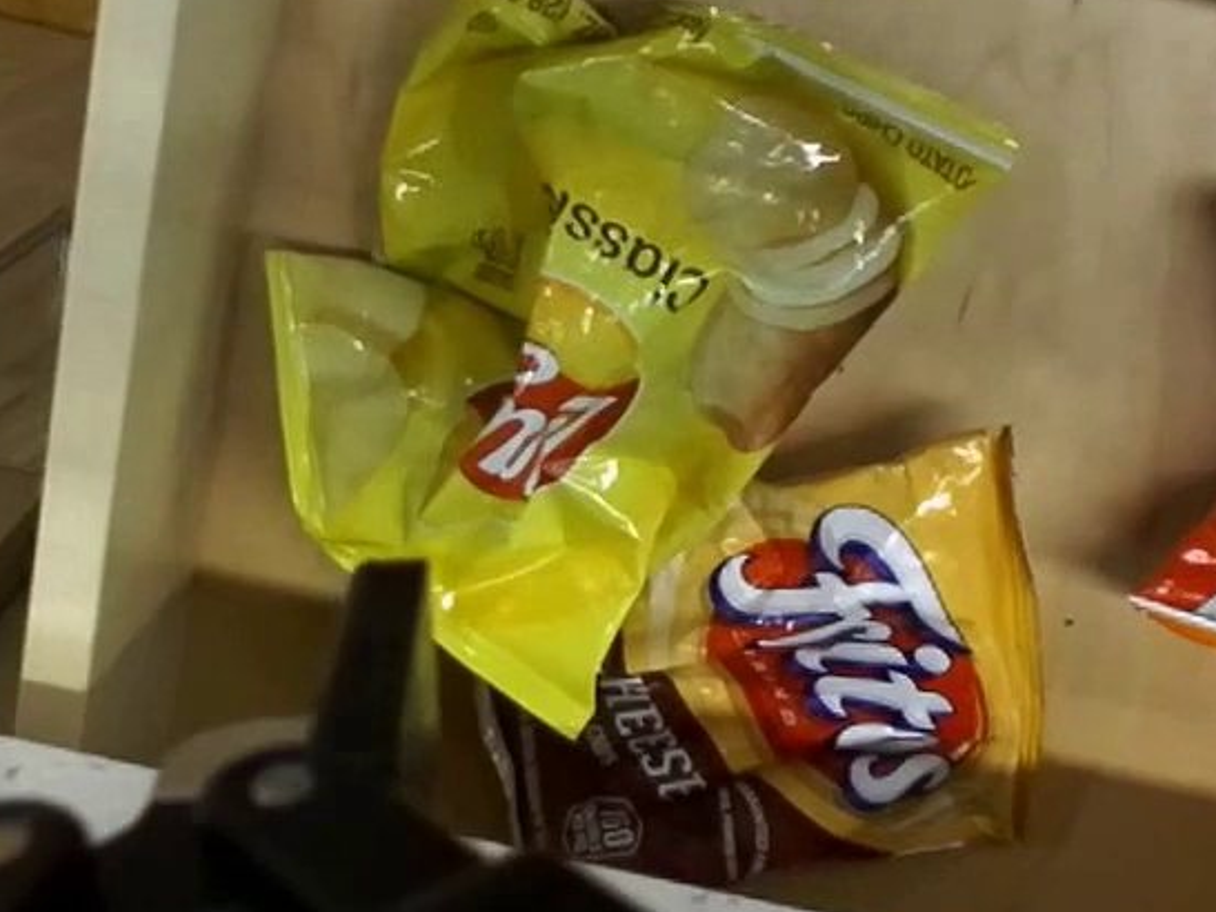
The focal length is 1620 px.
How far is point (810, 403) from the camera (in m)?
0.374
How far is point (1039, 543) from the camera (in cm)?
38.4
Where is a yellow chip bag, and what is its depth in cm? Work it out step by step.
Position in the image: (683, 185)
Endpoints: (458, 655), (757, 21)
Size in pixels = sqrt((757 - 458)^2 + (655 - 21)^2) = 701 px
Real size ≈ 14.6 cm
Distance = focal length * real size / size in pixels = 1620 * 14.6 / 701 = 33.7 cm
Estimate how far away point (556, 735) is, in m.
0.371
